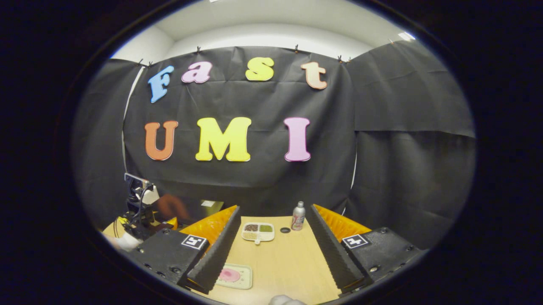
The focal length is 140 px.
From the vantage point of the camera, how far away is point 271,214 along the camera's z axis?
80.9 centimetres

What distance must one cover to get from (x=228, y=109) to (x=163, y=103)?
52.2cm

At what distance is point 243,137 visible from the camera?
75.9cm

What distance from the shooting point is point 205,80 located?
0.685 metres

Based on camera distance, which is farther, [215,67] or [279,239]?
[215,67]

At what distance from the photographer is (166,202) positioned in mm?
451

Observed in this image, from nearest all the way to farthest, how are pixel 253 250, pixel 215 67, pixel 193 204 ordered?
pixel 253 250 → pixel 193 204 → pixel 215 67

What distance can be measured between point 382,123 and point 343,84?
0.459m

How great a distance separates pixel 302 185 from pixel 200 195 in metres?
0.663

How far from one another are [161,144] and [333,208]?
1.302 metres

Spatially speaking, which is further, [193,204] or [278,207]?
[278,207]

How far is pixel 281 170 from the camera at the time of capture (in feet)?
2.580

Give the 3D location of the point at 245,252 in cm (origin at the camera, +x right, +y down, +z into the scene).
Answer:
(-10.9, 45.0, 40.4)

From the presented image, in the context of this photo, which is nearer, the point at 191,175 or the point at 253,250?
the point at 253,250

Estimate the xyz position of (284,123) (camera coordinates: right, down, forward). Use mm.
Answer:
(69, -213, 772)

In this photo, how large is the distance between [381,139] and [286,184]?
2.146 ft

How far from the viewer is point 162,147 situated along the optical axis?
26.92 inches

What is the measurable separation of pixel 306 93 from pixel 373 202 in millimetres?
878

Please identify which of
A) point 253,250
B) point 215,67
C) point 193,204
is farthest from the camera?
point 215,67

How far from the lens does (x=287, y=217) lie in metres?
0.705

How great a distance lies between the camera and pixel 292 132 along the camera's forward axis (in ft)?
2.527

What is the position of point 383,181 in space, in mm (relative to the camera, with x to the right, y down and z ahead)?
(626, 166, 551)

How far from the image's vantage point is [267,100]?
756 millimetres
